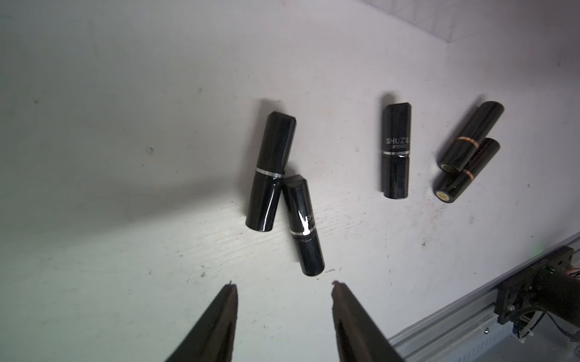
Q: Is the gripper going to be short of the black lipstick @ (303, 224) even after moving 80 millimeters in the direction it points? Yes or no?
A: No.
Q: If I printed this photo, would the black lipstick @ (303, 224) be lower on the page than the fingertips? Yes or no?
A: No.
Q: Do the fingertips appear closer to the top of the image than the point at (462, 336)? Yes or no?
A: Yes.
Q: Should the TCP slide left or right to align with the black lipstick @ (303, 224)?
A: right
